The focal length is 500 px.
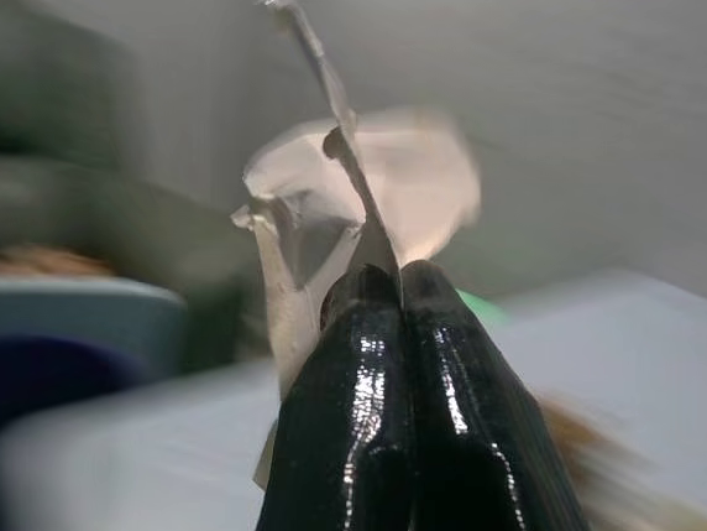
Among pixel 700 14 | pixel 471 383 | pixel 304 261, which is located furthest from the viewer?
pixel 700 14

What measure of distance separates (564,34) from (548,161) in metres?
0.194

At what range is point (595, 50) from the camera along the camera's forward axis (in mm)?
758

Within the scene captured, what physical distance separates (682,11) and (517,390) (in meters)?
0.876

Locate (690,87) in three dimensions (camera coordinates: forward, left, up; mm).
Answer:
(721, -481, 254)

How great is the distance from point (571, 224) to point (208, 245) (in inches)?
23.83

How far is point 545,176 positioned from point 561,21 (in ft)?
0.778

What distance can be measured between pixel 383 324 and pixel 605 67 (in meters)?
0.836

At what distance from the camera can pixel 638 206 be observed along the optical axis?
755mm

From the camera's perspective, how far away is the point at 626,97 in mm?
747

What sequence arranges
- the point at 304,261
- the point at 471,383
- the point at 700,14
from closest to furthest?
the point at 471,383, the point at 304,261, the point at 700,14

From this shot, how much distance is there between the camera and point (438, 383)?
6.4 centimetres

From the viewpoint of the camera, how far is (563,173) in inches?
31.41

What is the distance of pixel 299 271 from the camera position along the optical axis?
126 millimetres

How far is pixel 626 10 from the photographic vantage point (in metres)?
0.737

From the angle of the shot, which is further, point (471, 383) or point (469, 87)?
point (469, 87)

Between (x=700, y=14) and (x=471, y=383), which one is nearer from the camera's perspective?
(x=471, y=383)

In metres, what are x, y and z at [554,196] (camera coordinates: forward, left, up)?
(0.811, -0.322, 0.112)

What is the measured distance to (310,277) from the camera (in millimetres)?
125

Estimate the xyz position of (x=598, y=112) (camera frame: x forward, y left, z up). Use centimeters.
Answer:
(76.3, -37.2, 23.3)

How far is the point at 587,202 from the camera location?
0.783 meters

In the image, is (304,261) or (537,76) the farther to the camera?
(537,76)

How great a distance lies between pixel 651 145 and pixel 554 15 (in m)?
0.251
